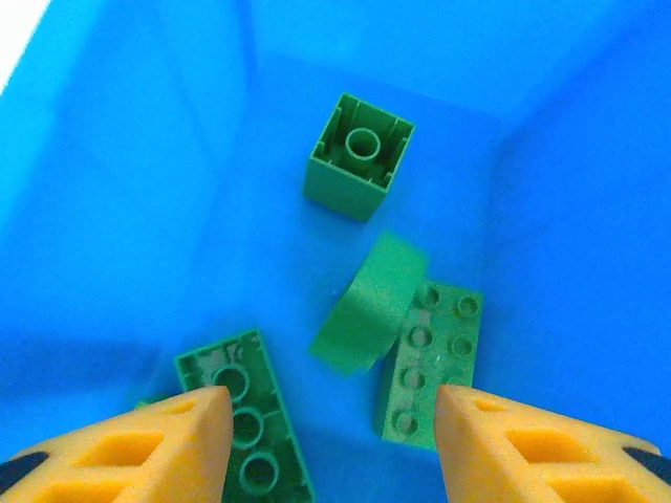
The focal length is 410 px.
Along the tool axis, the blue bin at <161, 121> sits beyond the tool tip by 54 millimetres.
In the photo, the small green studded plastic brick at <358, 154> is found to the right of the gripper.
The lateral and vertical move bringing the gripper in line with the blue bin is 49 millimetres to the left and 55 millimetres up.
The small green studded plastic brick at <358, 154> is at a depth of 164 millimetres.
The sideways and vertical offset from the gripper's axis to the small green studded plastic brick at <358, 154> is 11 millimetres to the right and 35 millimetres up.
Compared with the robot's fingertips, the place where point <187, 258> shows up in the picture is higher.
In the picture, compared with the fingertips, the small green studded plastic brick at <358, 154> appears higher.
